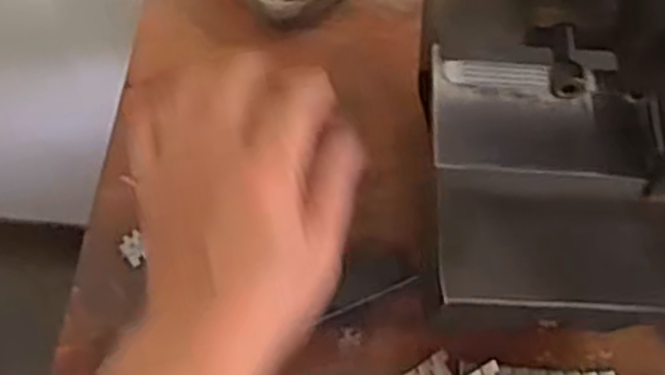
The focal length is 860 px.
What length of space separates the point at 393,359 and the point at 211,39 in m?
0.23

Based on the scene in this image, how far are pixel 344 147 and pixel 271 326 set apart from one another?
0.09 metres

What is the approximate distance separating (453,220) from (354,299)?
93 mm

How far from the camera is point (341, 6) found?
55.3cm

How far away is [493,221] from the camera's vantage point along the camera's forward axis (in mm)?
382

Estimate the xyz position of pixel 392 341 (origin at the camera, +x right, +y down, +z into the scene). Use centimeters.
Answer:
(3.1, 7.9, 44.1)

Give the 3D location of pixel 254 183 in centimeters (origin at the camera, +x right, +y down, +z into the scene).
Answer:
(-2.9, -0.2, 32.2)

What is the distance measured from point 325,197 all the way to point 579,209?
122mm

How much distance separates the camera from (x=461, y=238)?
378 mm

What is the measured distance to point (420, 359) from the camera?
17.17 inches

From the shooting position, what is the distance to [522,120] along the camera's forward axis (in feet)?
1.32

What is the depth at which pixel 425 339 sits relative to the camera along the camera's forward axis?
1.445ft

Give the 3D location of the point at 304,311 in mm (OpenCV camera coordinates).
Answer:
(-11, 47, 327)

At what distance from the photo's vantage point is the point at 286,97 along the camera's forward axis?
35.6cm

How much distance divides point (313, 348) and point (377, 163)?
0.13 meters

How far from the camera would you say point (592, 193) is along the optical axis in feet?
1.28

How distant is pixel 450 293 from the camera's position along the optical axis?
0.37 metres

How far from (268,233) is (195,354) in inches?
2.06
